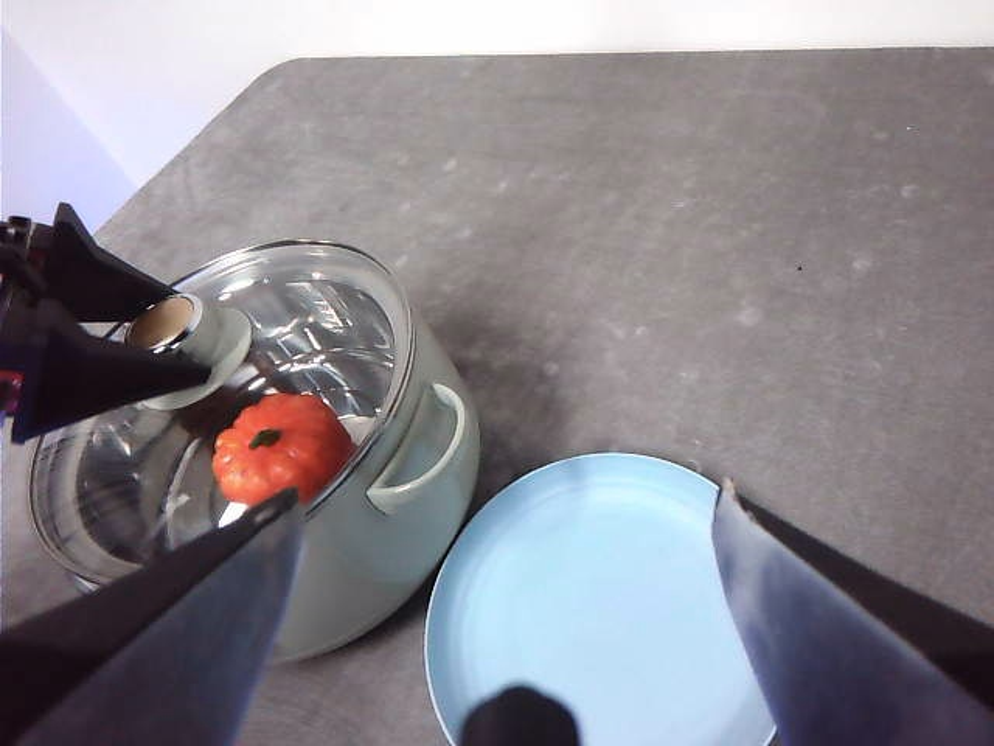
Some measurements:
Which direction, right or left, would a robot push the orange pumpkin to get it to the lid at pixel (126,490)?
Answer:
left
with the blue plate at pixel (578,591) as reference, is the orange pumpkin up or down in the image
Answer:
up
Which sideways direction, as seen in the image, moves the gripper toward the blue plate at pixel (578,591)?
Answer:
right
